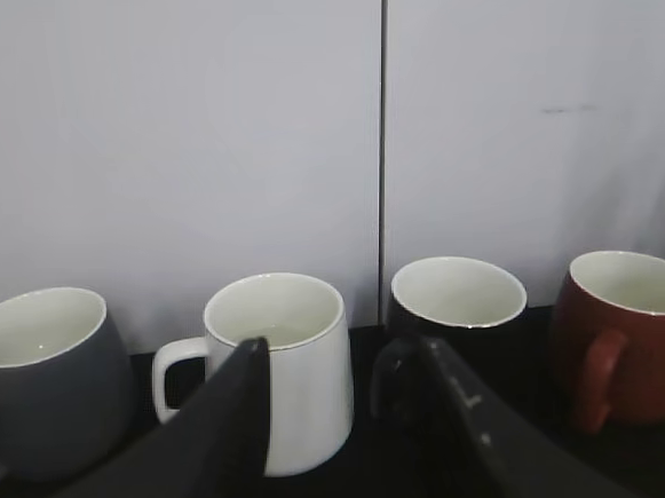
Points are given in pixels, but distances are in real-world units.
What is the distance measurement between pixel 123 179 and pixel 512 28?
0.295 meters

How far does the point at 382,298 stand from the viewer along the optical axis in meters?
0.473

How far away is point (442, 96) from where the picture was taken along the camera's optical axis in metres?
0.409

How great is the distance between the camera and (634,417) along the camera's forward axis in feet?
1.150

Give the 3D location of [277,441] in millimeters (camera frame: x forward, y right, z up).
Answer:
(316, -30, -106)

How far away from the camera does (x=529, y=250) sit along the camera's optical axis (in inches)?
18.79

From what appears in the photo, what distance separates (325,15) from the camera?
37.1 centimetres

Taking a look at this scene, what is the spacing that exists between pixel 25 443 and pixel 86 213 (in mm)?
160

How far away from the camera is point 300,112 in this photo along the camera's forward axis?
397 mm

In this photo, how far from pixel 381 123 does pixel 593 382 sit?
0.220 meters

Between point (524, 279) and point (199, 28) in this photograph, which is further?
point (524, 279)

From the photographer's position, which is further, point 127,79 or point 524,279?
point 524,279

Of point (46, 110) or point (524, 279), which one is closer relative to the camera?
point (46, 110)

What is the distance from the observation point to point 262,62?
14.89 inches

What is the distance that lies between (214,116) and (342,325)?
0.567ft

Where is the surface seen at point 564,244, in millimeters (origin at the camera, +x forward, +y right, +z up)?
(480, 196, 4)

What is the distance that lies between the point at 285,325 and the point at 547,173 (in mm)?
241

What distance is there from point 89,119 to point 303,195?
157mm

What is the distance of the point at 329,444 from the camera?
336 millimetres

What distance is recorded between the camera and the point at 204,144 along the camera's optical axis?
39.7 cm

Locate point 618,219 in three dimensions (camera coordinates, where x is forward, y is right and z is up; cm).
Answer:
(47.8, 24.0, 2.5)
